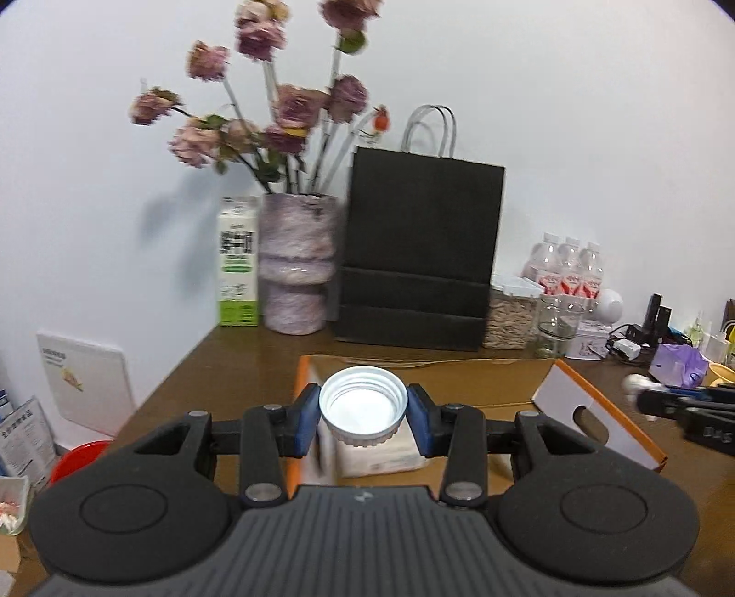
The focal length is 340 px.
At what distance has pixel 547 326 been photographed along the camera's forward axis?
23.08 inches

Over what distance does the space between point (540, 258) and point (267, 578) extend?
0.725m

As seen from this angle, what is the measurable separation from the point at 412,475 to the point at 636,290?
2.604ft

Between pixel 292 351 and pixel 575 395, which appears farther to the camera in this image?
pixel 292 351

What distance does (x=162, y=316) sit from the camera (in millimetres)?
711

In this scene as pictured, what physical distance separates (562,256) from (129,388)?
1.138 m

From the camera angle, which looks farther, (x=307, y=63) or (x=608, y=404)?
(x=307, y=63)

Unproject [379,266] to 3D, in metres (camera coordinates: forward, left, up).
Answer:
(0.564, -0.023, 0.068)

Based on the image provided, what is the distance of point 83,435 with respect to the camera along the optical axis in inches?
33.09

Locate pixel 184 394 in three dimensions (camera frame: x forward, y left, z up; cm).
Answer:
(38.4, 23.0, -11.1)

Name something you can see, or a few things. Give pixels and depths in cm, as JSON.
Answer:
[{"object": "white cap", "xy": [364, 407], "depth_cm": 13.1}, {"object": "box", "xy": [596, 414], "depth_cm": 31.4}]

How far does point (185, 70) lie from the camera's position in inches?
21.19

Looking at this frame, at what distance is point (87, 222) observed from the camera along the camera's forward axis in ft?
2.088

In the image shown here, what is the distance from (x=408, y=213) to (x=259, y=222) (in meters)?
0.255

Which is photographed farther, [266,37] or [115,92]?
[115,92]

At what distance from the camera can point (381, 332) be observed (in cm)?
59.0

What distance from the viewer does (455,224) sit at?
0.541 metres

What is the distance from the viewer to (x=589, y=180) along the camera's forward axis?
61.0 centimetres
